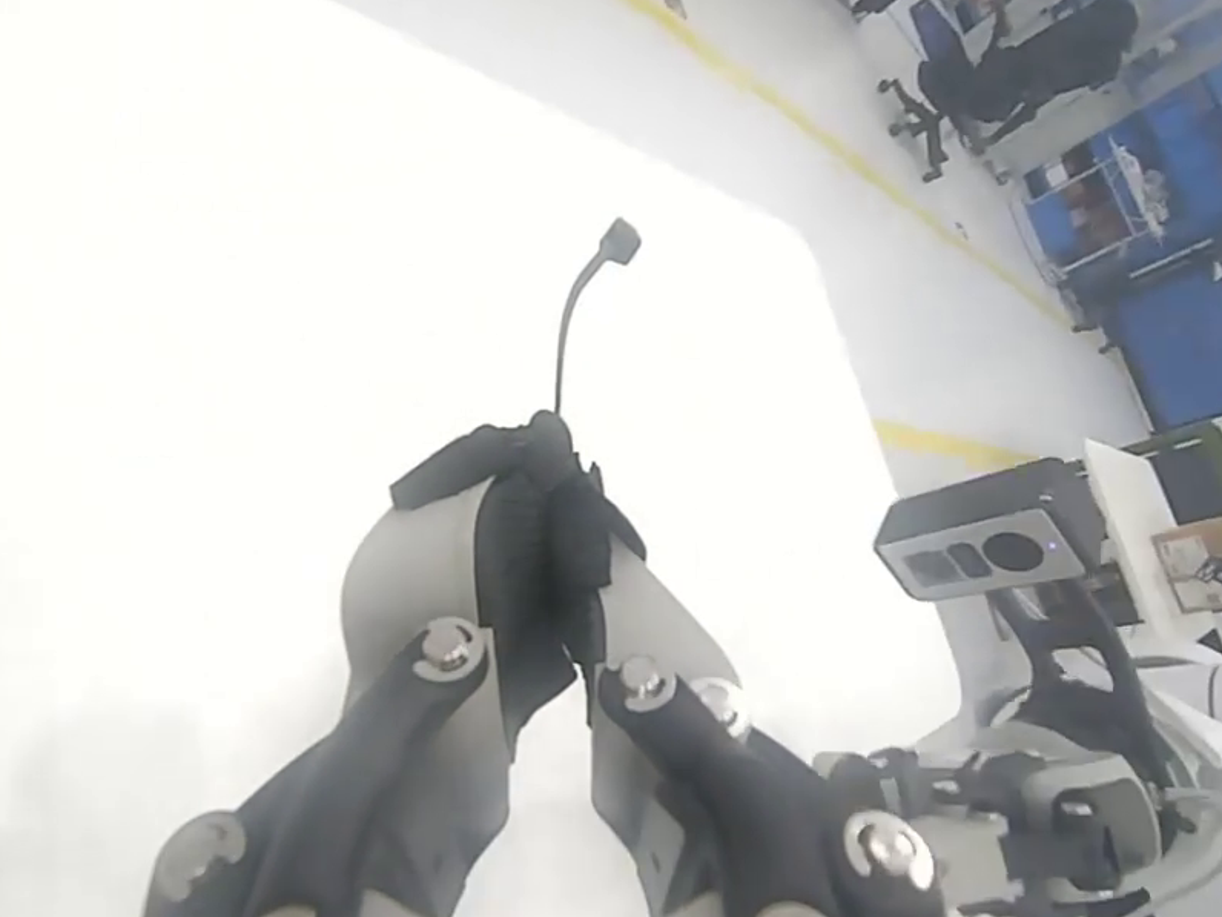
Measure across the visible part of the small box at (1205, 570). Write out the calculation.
Actual size ≈ 25.6 cm
Opposite edges: (1195, 523), (1214, 610)
Apparent size = √((1214 − 1195)² + (610 − 523)²) = 89 px
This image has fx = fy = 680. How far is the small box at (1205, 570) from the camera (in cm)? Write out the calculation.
Distance = focal length × actual size / apparent size = 680 × 25.6 / 89 = 195.6 cm
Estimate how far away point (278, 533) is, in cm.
32.0
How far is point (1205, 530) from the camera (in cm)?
201.1
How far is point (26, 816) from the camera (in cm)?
23.4
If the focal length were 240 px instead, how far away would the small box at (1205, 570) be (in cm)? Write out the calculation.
Distance = focal length × actual size / apparent size = 240 × 25.6 / 89 = 69.0 cm
